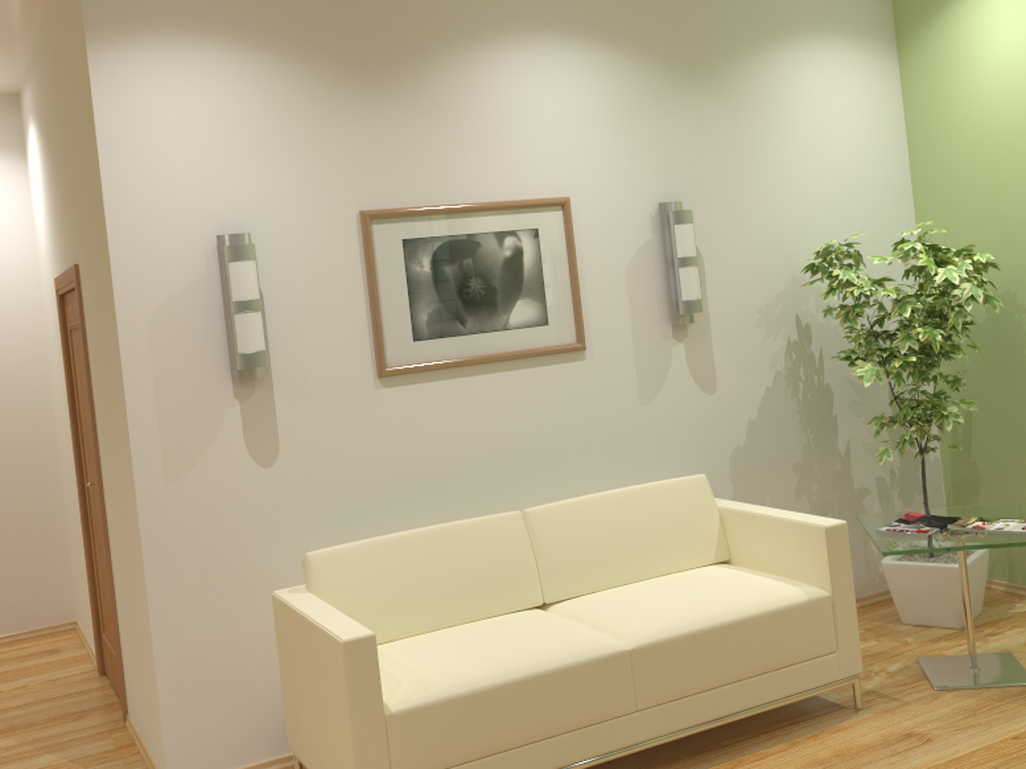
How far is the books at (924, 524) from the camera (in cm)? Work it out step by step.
Opposite edges: (878, 529), (960, 517)
Physical size ≈ 34.5 cm
Size in the image = √((960 - 878)² + (529 - 517)²) = 83 px
Focal length ≈ 1170 px
Depth = focal length · physical size / size in the image = 1170 · 34.5 / 83 = 486.3 cm
